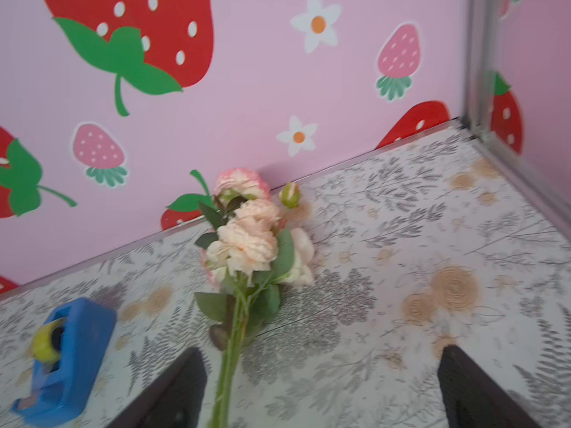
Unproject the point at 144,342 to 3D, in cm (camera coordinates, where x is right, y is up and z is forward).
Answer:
(-16.8, -14.5, 38.7)

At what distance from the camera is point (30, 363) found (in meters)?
0.45

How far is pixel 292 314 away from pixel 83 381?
9.79 inches

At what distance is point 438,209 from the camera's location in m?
0.34

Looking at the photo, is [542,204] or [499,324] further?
[542,204]

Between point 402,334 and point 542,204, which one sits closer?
point 402,334

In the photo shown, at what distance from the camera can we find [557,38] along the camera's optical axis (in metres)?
0.26

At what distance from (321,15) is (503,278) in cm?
34.5

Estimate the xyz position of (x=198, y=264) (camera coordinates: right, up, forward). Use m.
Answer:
(-0.121, -0.066, 0.440)

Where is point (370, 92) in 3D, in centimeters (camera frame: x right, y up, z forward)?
(12.7, 16.9, 41.1)

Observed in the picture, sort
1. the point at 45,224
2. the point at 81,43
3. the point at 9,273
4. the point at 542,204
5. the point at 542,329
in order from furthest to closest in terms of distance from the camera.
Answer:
the point at 9,273 → the point at 45,224 → the point at 81,43 → the point at 542,204 → the point at 542,329

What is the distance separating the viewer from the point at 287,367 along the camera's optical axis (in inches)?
11.64

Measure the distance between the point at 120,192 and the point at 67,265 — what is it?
205 millimetres

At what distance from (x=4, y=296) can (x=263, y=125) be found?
55.0 centimetres

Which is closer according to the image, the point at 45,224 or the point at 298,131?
the point at 298,131

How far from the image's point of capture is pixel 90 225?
541 mm

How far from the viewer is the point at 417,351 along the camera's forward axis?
25.4 cm

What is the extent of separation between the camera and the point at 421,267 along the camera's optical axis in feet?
0.98

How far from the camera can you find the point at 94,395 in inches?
14.54

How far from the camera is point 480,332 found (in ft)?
0.79

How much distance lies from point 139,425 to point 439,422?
9.35 inches

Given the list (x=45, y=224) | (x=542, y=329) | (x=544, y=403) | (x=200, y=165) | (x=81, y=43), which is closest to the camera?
(x=544, y=403)

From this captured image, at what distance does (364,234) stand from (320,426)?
191 millimetres
